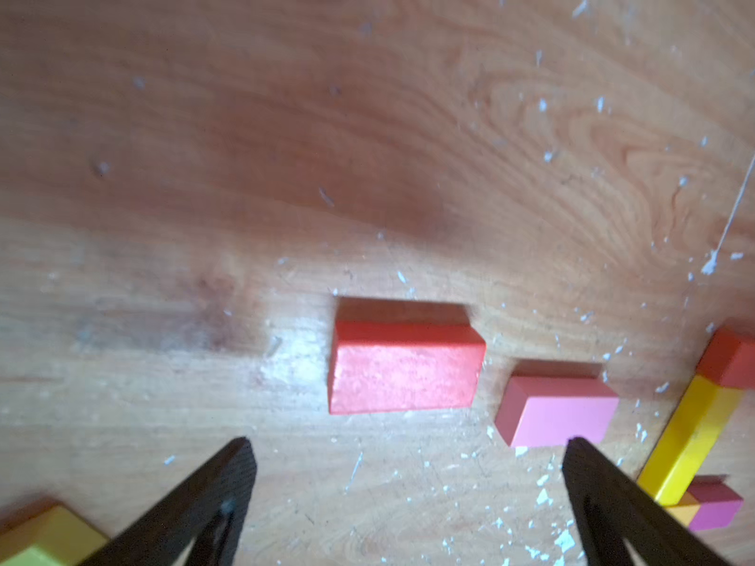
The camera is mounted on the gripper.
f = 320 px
**If you nudge a selection box from the long red block located at <400, 366> to the yellow bar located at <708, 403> on this image using arrow keys, do you press left or right?**
Right

**If an ultrasonic sensor beside the lens pinged both, which echo would return first: the small red block located at <740, 362> or the long red block located at <400, 366>?**
The long red block

**If a photographer sorted just the small red block located at <740, 362> and the long red block located at <400, 366> into near and far layers, would the small red block located at <740, 362> go in the foreground or the background?**
The background

**Turn this photo 90° to the right: does the long red block located at <400, 366> end up above or below the yellow bar?**
Above

**Without any mirroring error, which side of the gripper does the small red block located at <740, 362> show up on in the camera image, right or left?**
Right

**Which way, right or left in the image, would the magenta block located at <551, 409> be shoved if the small red block located at <740, 362> were pushed straight into it?**
Left

